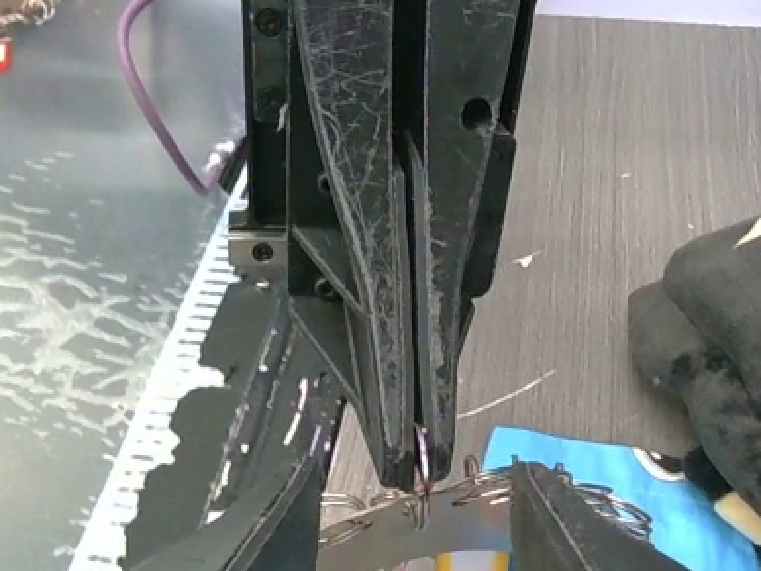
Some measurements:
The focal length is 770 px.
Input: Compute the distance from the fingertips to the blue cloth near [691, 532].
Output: approx 0.323 m
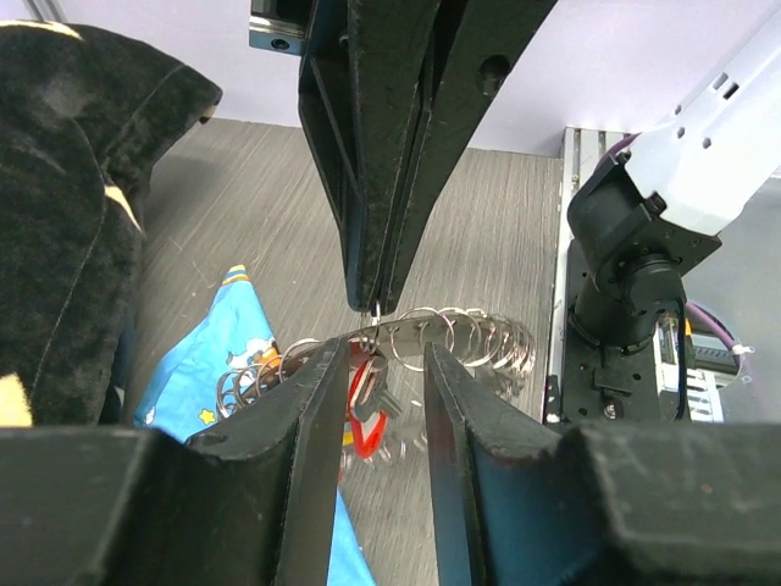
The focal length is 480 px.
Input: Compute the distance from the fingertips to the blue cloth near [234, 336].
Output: approx 0.294 m
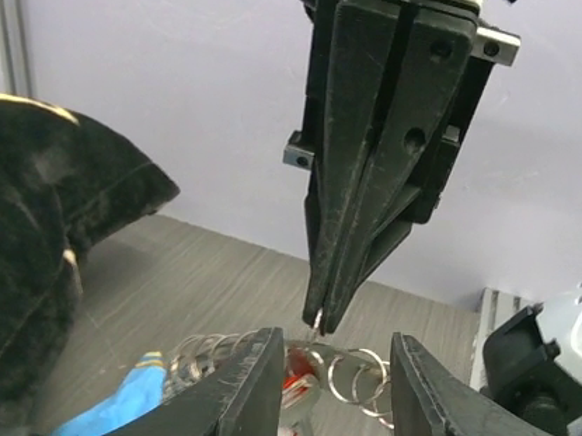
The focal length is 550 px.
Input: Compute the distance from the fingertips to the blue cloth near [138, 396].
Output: approx 0.380 m
